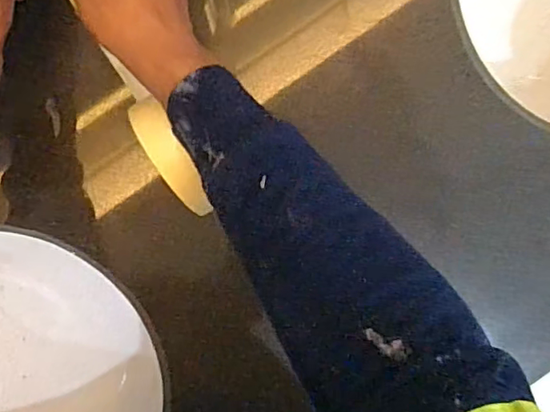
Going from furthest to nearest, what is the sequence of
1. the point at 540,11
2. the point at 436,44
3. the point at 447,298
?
the point at 540,11 > the point at 436,44 > the point at 447,298

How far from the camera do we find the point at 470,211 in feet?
1.584

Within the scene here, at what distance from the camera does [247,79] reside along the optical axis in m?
0.500

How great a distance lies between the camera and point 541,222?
0.476 metres

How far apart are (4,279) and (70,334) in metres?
0.101

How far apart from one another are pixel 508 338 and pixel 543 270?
73 millimetres

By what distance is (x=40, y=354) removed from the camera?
667 millimetres

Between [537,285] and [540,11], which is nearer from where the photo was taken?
[537,285]

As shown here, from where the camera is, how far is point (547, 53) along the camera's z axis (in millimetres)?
609

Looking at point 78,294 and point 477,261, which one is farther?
point 78,294

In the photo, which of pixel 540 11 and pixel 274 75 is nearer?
pixel 274 75

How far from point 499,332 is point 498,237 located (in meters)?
0.094

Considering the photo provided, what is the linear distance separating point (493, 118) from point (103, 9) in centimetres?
31.6

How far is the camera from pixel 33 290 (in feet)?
2.174

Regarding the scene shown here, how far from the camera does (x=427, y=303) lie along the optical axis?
0.289 meters

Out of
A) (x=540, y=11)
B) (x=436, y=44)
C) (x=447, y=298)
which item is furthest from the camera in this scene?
(x=540, y=11)

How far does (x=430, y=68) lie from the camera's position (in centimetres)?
47.2

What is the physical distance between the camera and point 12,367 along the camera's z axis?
66.5 cm

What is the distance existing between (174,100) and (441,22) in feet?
0.839

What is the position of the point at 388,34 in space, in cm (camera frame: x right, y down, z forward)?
(10.2, -15.1, 47.6)

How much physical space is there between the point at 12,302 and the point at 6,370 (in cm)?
8.2

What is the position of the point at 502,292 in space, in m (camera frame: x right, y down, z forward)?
(0.214, 0.081, 0.495)

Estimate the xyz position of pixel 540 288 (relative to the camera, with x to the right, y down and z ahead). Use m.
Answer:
(0.249, 0.077, 0.491)
